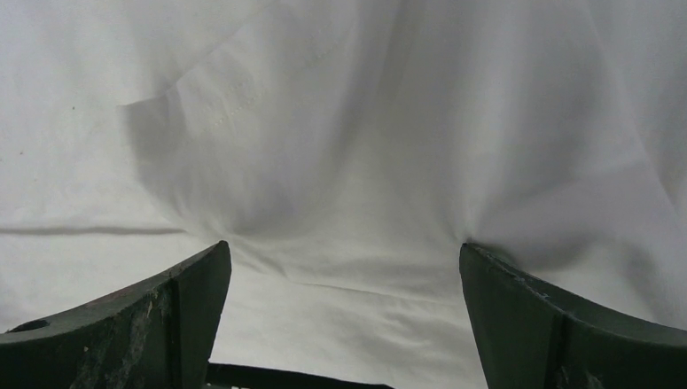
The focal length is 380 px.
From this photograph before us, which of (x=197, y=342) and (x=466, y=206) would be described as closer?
(x=197, y=342)

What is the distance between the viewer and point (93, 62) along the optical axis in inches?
6.16

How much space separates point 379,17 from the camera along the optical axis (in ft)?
0.378

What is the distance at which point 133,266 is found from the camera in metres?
0.221

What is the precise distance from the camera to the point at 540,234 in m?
0.135

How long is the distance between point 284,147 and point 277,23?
0.045 metres

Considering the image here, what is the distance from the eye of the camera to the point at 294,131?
144 millimetres

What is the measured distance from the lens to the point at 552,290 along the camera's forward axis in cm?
9.5

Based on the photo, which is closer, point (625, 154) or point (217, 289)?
point (625, 154)

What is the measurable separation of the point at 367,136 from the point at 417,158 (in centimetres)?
1.9

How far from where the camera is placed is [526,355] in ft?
0.299

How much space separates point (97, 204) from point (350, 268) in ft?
0.453

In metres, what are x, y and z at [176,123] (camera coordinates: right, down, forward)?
(-0.069, -0.029, 0.159)

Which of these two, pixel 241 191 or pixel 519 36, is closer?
pixel 519 36

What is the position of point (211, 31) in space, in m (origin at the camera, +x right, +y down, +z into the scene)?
(-0.046, -0.057, 0.134)

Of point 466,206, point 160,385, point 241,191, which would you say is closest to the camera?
point 160,385

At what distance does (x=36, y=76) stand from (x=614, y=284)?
0.251 meters

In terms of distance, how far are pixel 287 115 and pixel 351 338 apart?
0.396 ft

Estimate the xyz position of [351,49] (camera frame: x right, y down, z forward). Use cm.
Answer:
(0.3, -4.6, 12.3)

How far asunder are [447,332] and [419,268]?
4.0 centimetres

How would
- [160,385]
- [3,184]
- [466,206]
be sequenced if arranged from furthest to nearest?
1. [3,184]
2. [466,206]
3. [160,385]

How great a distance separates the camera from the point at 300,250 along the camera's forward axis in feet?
0.575

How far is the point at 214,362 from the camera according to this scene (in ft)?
0.843
